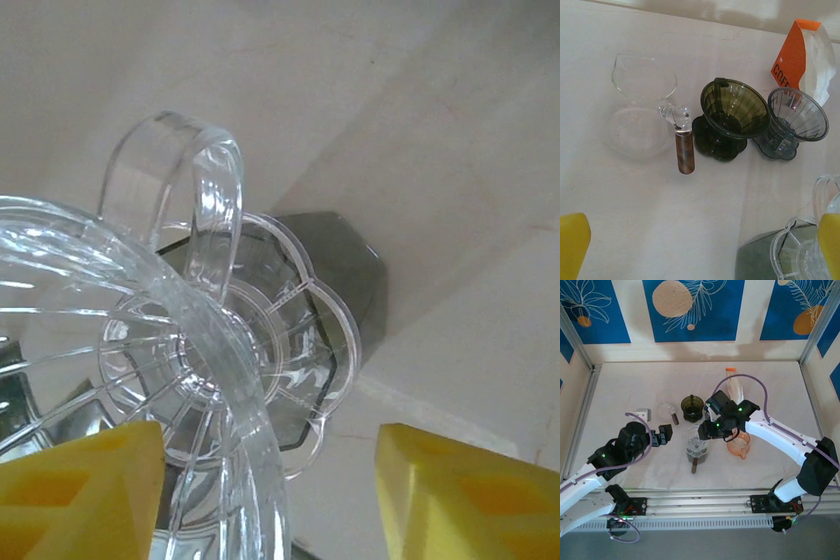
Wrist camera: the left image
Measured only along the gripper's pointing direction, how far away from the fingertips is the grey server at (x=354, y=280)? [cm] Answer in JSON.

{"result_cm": 14.0}

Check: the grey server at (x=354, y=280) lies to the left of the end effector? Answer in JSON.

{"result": false}

